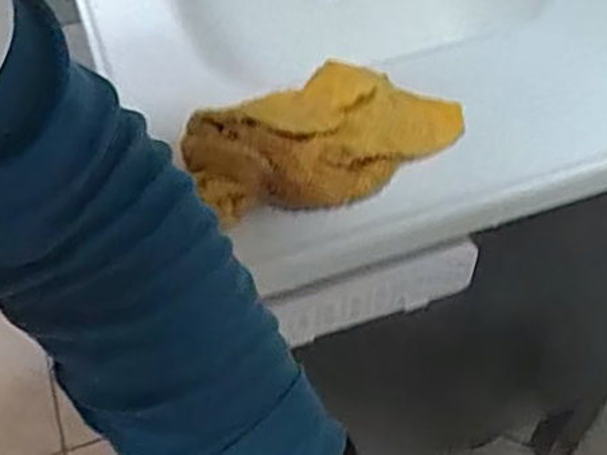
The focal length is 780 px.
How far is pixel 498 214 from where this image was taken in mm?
523

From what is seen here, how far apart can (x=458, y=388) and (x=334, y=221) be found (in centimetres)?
63.8

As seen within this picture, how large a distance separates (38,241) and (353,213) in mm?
271

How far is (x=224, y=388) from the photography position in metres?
0.285

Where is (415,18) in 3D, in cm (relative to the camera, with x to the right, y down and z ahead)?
(14.6, -27.4, 102.0)

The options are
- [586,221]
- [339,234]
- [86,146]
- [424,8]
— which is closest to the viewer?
[86,146]

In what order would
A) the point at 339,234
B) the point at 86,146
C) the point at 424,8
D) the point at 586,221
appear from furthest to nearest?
the point at 424,8, the point at 586,221, the point at 339,234, the point at 86,146

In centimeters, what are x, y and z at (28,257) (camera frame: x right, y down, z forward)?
(-9.3, 1.0, 27.0)

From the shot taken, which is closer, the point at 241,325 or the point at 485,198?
the point at 241,325

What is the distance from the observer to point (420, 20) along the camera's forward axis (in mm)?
1009

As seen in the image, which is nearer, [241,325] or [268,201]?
[241,325]

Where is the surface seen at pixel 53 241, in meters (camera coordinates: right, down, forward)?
(-0.083, 0.005, 0.264)

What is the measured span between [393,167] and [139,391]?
26.5cm

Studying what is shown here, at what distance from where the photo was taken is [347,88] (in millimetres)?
504

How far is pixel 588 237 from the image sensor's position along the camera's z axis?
68.0 cm

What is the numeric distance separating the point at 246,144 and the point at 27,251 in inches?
9.29

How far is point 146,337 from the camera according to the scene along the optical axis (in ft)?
0.929

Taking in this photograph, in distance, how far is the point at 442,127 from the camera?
0.525 meters

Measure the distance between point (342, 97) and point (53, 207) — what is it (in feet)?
0.898

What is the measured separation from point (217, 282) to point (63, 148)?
0.073 meters

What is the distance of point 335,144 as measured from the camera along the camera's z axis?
48.9cm

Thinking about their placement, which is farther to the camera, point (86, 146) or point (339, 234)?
point (339, 234)

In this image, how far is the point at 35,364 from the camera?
1.276m
